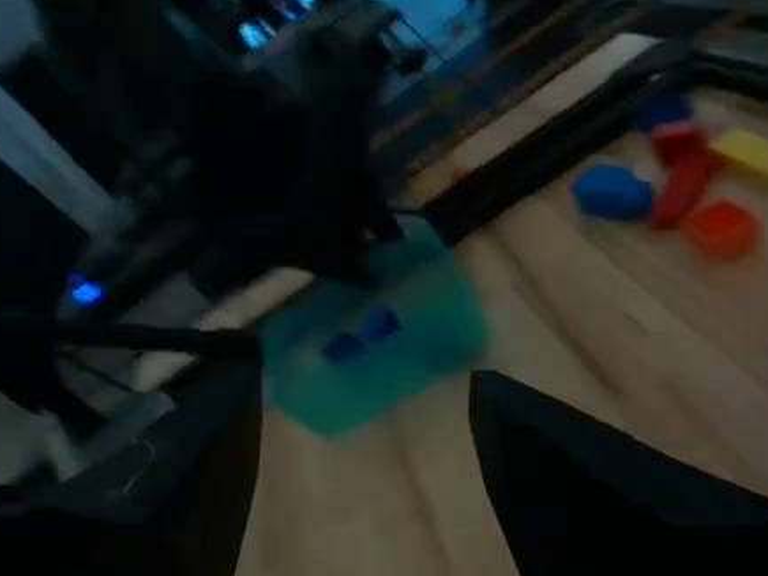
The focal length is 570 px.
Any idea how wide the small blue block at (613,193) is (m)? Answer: 0.041 m
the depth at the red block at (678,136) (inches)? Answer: 17.8 in
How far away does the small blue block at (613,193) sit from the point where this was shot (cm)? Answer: 45.3 cm
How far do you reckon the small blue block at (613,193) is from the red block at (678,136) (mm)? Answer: 70 mm
